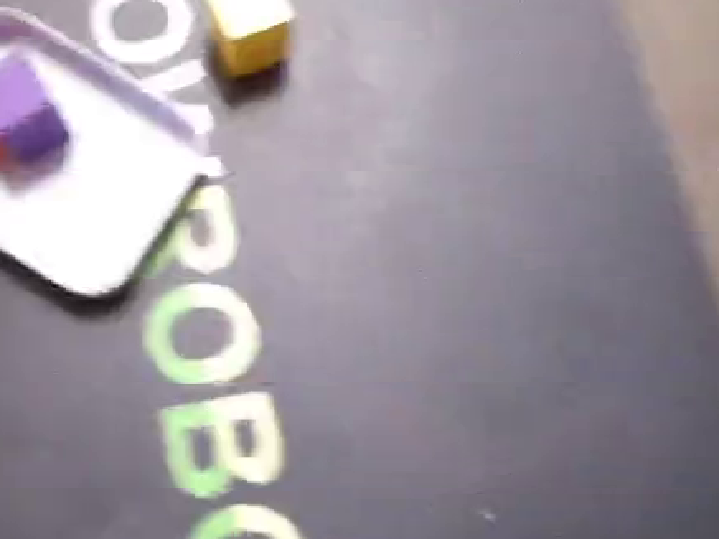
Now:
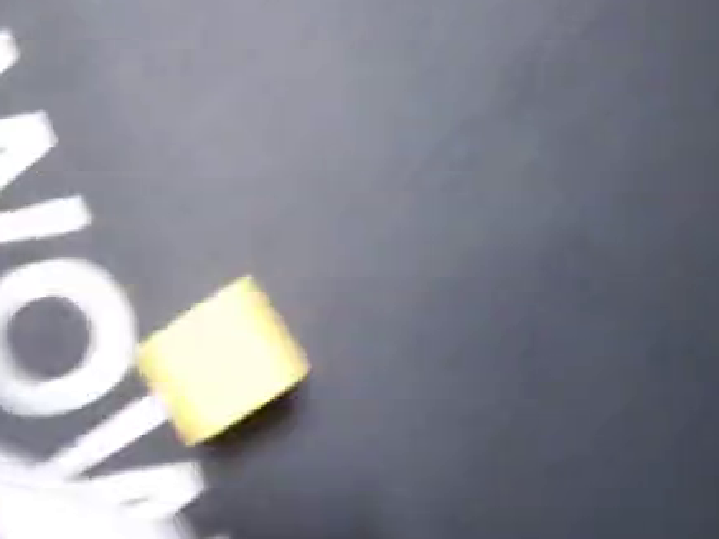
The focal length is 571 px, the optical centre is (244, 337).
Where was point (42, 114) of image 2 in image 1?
out of view
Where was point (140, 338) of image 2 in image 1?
[198, 30]
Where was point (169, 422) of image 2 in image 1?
[206, 84]
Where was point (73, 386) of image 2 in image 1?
[149, 48]
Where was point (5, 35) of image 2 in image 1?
out of view
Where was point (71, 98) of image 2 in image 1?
out of view
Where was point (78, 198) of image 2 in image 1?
out of view
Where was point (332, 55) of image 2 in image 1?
out of view
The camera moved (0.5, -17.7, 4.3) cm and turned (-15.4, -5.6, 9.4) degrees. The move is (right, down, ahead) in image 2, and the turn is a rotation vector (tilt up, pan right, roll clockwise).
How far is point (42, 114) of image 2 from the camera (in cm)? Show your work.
Match in image 1: out of view, so can't triangulate
Estimated depth ≈ 14.2 cm
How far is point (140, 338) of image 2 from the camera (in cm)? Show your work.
Match in image 1: (198, 30)
Lens distortion: small
Corrected for the turn = (198, 30) rotated by (15.4, 5.6, -9.4) degrees = (176, -193)
Parallax in y = -193 - 338 = -531 px
Pixels from centre = -193 - 337 = -530 px
Depth = (focal length × move down - pixels from centre × move ahead) / parallax = (571 × (-17.7) - (-530) × 4.3) / (-531) = (-10106.7 - (-2279)) / (-531) = -7827.7 / (-531) = 14.7 cm
